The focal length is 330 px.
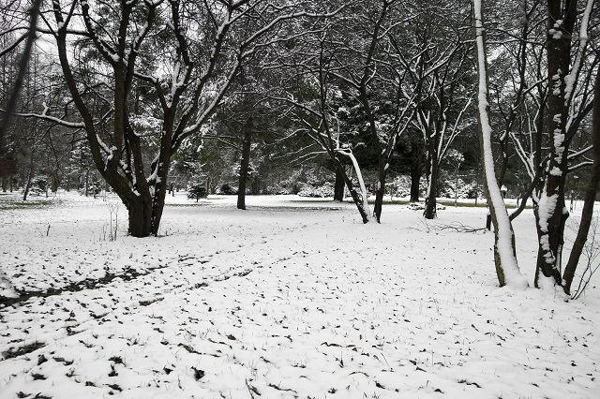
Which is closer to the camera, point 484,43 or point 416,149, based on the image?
point 484,43

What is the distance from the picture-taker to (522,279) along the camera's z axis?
482 cm

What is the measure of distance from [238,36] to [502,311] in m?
10.9

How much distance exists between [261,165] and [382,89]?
10.3m

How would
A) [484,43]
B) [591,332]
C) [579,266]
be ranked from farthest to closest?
1. [579,266]
2. [484,43]
3. [591,332]

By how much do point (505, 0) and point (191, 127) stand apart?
1018 centimetres

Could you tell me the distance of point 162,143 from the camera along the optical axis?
8.58m

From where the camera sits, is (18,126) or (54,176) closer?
(54,176)

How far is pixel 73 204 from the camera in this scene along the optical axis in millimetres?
22797

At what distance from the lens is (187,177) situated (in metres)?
45.8

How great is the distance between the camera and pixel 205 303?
4.27m

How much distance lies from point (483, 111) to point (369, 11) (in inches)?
264

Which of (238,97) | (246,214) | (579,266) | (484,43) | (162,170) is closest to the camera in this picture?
(484,43)

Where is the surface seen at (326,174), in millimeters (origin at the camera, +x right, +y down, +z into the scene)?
(2809, -2612, 34781)

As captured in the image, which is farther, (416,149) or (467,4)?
(416,149)

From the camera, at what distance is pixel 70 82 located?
7.08m

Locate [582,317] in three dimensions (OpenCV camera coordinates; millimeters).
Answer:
(3474, 1446, 4066)

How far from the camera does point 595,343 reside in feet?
11.4

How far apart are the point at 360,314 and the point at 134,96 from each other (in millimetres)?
11484

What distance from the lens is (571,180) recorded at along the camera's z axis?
22406 millimetres

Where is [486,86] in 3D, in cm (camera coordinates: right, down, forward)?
(301, -183, 535)

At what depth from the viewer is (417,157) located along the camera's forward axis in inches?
917

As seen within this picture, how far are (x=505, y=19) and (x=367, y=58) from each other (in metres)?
4.35
